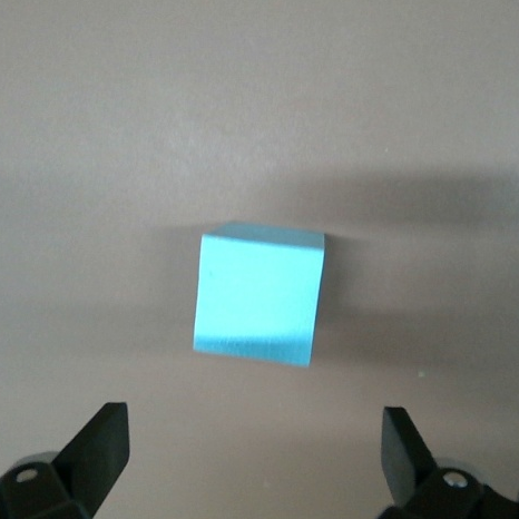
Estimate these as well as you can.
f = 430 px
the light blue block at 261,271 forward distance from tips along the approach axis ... 1.8 inches
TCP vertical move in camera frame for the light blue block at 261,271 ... up
